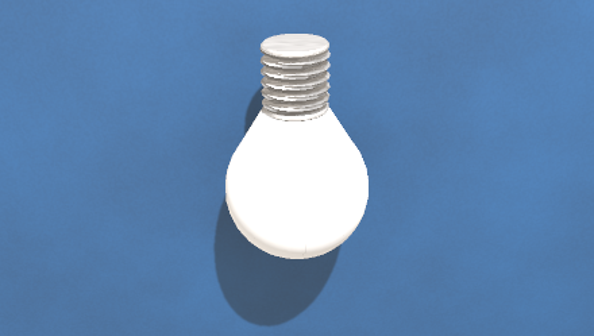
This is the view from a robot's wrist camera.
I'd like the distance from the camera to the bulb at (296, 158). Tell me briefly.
The depth is 168 mm.
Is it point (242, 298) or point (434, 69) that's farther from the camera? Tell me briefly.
Point (242, 298).
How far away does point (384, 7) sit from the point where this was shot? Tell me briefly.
Roughly 185 mm from the viewpoint.
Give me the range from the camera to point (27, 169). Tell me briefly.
Roughly 201 mm.
